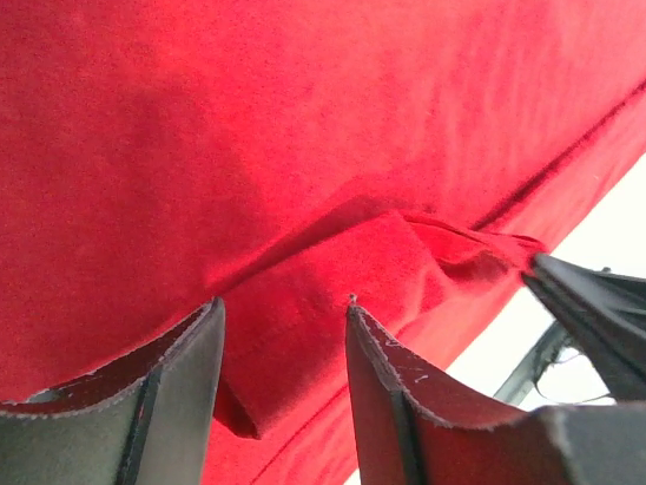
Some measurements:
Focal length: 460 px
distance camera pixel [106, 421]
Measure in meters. 0.061 m
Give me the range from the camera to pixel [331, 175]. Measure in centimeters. 17.9 cm
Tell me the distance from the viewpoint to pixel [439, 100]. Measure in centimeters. 21.0 cm
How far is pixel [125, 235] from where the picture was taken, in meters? 0.127 m
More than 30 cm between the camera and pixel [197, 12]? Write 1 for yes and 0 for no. 0
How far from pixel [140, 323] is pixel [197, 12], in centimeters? 9.1 cm
